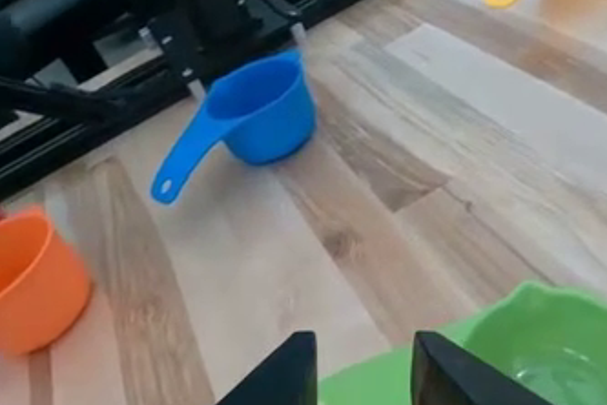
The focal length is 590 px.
gripper lateral delta to the orange cup at (8, 316)	7.3 inches left
EE-frame delta to the light blue cup at (256, 115)	1.9 inches left, 0.3 inches up and 11.9 inches forward
forward gap from the jaw tips along the approach axis to the blue handle at (206, 128)	12.2 inches
fingertip distance (the green cup at (560, 342))	5.9 inches
approach-axis distance from the jaw tips to the orange cup at (8, 316)	8.1 inches
the blue handle at (206, 128) left/right from fingers	3.3 inches left
